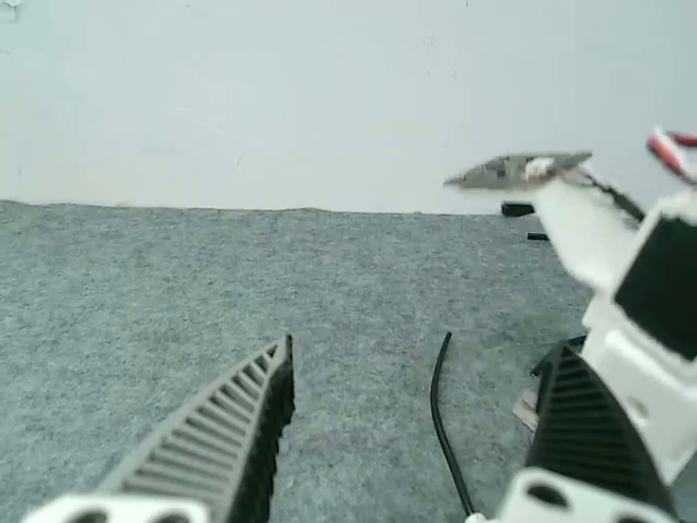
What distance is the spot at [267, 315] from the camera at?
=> The spot at [267, 315] sits about 13.9 in away.
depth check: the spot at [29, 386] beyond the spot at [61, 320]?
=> nope
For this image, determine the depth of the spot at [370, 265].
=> About 15.9 in.
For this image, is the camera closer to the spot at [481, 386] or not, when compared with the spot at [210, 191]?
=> yep
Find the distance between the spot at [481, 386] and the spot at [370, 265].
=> Around 5.7 in.
